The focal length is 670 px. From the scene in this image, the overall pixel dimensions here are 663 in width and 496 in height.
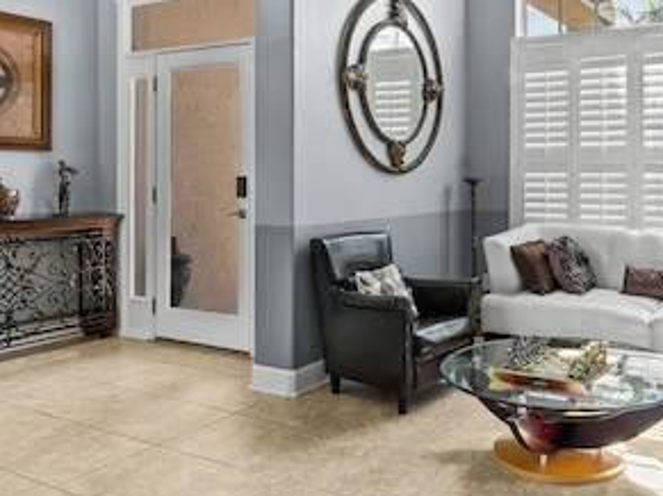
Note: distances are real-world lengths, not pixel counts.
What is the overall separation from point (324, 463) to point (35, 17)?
4409mm

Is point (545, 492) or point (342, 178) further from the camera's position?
point (342, 178)

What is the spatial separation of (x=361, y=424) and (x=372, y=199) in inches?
64.6

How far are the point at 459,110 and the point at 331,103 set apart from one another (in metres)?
1.58

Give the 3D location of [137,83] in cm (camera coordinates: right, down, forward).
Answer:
(-152, -136, 581)

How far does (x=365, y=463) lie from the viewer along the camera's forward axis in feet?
10.4

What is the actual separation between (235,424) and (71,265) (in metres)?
2.77

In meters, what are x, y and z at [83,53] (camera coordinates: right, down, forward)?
(-2.01, -1.65, 6.05)

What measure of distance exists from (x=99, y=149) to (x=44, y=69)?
760mm

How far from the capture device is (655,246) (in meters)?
4.38

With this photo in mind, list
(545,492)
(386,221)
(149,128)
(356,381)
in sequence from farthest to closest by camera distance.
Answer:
(149,128) > (386,221) > (356,381) > (545,492)

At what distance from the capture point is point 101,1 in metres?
6.02

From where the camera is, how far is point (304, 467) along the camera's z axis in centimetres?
318

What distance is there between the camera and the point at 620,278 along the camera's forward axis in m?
4.53

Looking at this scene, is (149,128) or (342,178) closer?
(342,178)

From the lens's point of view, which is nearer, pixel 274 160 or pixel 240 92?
pixel 274 160

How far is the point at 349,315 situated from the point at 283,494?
48.2 inches

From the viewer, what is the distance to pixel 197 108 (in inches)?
213

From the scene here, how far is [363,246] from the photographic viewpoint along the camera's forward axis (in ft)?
14.2

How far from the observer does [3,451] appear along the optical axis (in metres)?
3.64

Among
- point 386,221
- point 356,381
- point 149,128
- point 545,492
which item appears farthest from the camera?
point 149,128

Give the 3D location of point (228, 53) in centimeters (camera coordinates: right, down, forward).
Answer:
(-72, -145, 510)

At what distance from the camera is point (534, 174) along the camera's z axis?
519 cm
